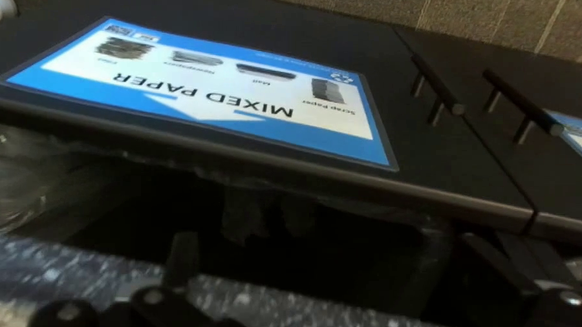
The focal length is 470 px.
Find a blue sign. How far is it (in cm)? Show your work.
Pixel: (295, 102)
Edges: (52, 51), (379, 121)
Span in the image = √((379 − 52)² + (121 − 51)²) = 334 px
Physical span ≈ 28.7 cm
Distance from the camera = focal length × physical span ÷ span in the image = 470 × 28.7 ÷ 334 = 40.4 cm
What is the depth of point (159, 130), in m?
0.323
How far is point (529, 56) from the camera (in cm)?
77.8
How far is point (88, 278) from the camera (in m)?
0.177
